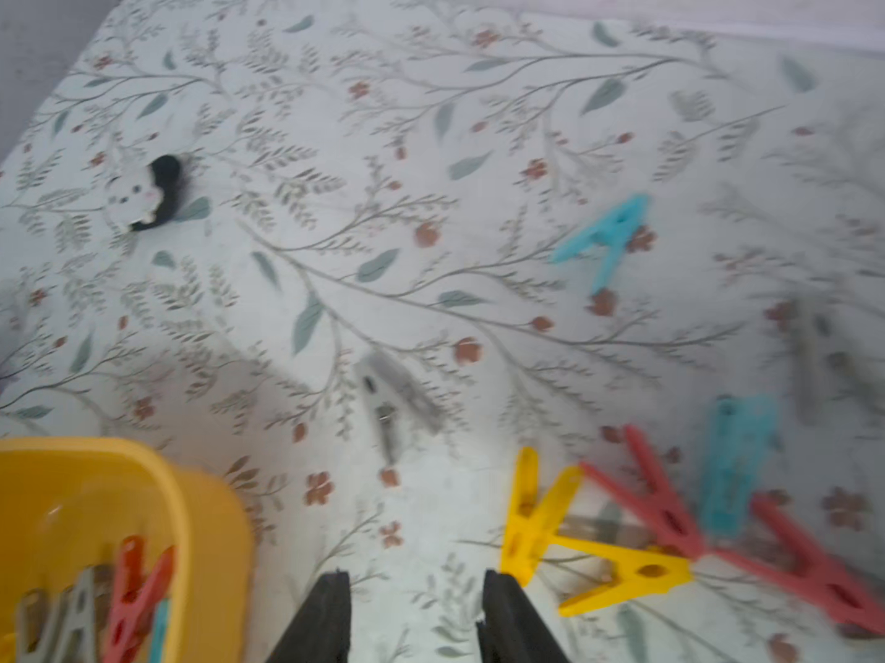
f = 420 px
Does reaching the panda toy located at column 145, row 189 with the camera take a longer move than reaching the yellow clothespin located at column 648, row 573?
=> yes
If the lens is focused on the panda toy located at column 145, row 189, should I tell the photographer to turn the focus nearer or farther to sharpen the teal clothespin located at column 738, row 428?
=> nearer
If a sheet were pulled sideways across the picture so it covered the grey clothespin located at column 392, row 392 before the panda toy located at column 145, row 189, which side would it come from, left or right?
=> right
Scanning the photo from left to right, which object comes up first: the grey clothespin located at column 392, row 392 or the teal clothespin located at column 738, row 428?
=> the grey clothespin
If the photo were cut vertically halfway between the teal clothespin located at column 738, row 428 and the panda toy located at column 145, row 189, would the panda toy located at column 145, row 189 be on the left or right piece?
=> left
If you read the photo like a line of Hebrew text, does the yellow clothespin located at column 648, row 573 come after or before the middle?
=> before
